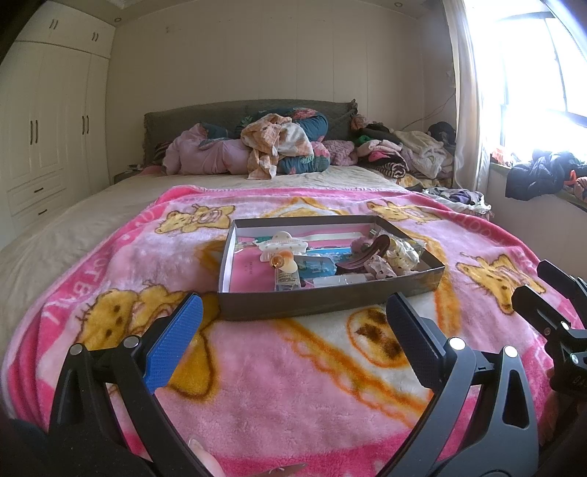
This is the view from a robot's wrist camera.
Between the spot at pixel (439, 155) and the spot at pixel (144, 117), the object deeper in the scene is the spot at pixel (144, 117).
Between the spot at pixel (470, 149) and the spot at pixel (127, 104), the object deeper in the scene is the spot at pixel (127, 104).
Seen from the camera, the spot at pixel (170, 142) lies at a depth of 5.8 ft.
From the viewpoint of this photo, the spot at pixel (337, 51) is 5.9 ft away.
